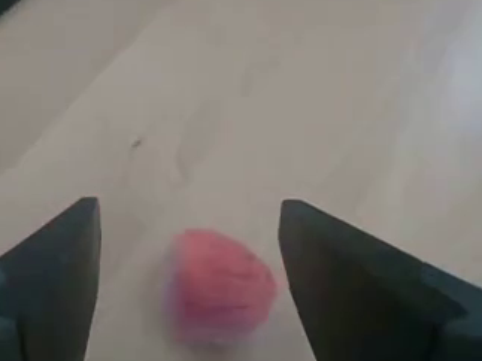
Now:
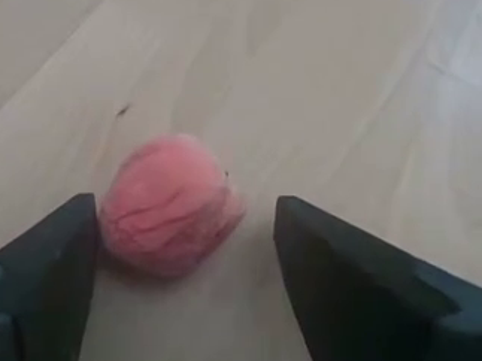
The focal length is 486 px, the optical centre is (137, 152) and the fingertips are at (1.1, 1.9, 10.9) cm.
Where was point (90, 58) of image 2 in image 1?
[115, 93]
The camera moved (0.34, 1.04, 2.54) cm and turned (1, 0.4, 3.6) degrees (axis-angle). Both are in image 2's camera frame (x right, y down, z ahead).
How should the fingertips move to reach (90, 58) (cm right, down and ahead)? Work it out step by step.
In image 1: (115, 93)
Lens distortion: small
With the camera's turn undone = (115, 93) rotated by (-1, -0.4, -3.6) degrees = (108, 103)
Disparity in y = 103 − 58 = 45 px
Pixels from centre = 103 − 152 = -49 px
Depth = (focal length × move down − pixels from centre × move ahead) / disparity = (486 × 1.04 − (-49) × 2.54) / 45 = (505.44 − (-124.46)) / 45 = 629.9 / 45 = 14.0 cm
Right of the camera = (x − centre x) × depth / focal length = (90 − 137) × 14.0 / 486 = -1.4 cm
Down from the camera = (y − centre y) × depth / focal length = (58 − 152) × 14.0 / 486 = -2.7 cm
From the fingertips = (right, down, depth) − fingertips = (-1.4, -2.7, 14.0) − (1.1, 1.9, 10.9) = (-2.5, -4.6, 3.1) cm
Between the fingers? no
